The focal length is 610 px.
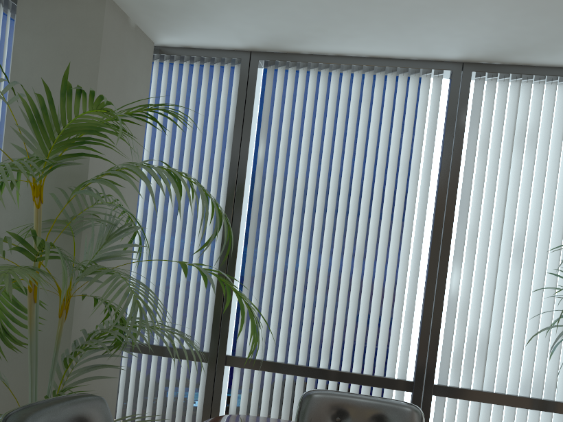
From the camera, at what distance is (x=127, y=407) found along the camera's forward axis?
4.63 meters

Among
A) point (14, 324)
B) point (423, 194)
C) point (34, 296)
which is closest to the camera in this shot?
point (34, 296)

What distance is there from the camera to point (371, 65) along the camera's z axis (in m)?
4.48

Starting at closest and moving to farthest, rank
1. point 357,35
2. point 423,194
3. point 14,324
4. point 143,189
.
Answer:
point 14,324
point 357,35
point 423,194
point 143,189

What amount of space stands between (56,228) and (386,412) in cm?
214

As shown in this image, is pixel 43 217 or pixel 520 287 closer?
pixel 43 217

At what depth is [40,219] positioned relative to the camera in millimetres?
3061

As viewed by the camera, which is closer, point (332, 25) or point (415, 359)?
point (332, 25)

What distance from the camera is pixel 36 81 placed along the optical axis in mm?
3953

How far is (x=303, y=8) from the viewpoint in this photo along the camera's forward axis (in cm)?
382

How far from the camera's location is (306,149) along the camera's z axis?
459 cm

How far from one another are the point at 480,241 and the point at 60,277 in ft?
9.44

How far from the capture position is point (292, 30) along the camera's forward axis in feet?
13.7

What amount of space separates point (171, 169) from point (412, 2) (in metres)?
1.79

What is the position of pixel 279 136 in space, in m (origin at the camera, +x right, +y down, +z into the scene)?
(-0.01, -0.55, 4.69)

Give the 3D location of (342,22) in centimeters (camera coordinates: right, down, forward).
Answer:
(38, -116, 396)

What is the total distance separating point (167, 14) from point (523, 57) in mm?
2362

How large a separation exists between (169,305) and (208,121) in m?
1.45

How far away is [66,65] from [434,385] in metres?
3.24

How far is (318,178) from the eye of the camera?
15.1 feet

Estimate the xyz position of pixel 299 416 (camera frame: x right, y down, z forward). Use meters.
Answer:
(0.09, 1.06, 3.04)

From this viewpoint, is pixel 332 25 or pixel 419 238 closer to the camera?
pixel 332 25

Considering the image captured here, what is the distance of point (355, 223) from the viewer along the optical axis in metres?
4.45
